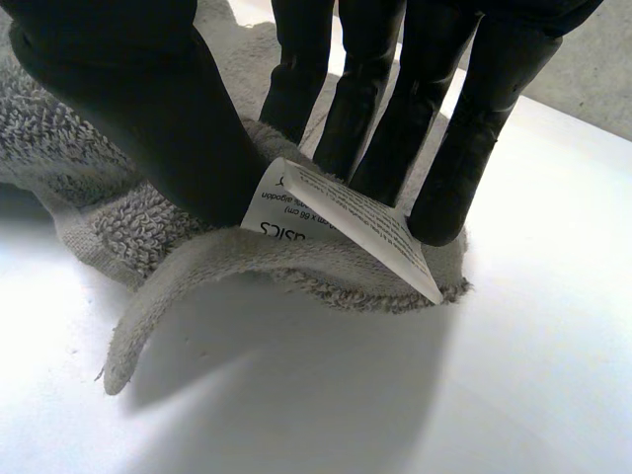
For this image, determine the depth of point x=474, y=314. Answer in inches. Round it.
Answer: Roughly 11 in
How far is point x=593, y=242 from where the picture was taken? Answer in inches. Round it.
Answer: Roughly 14 in
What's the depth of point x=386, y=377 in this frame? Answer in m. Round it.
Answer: Roughly 0.23 m
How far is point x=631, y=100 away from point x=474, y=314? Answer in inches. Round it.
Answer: Roughly 17 in
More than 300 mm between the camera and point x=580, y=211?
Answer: Yes
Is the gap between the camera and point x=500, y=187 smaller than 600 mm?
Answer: Yes
